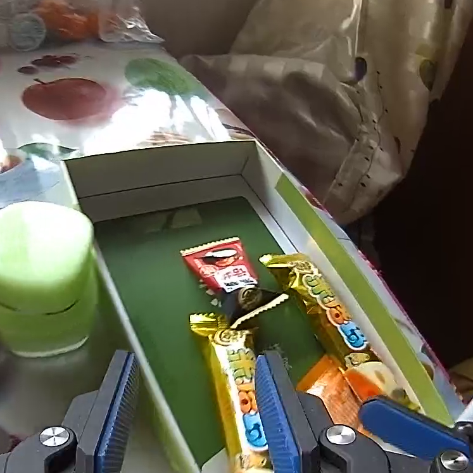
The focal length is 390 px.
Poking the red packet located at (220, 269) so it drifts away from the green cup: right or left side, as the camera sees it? left
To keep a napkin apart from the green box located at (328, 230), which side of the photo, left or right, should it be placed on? left
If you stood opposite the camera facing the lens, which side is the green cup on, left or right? right
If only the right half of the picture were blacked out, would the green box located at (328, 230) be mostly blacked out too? yes
